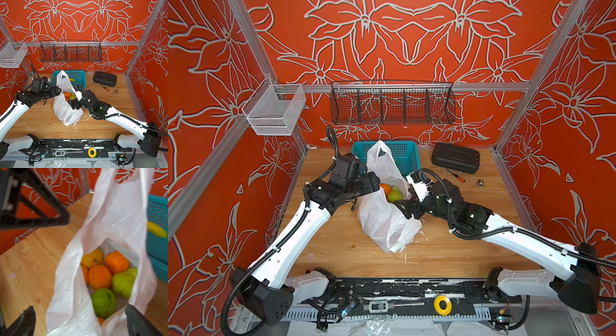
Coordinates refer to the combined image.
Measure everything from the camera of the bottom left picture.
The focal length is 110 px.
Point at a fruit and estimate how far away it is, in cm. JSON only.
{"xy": [104, 279], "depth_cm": 32.3}
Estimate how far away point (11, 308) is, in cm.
38.2
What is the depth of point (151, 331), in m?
0.06
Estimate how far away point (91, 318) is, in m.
0.17
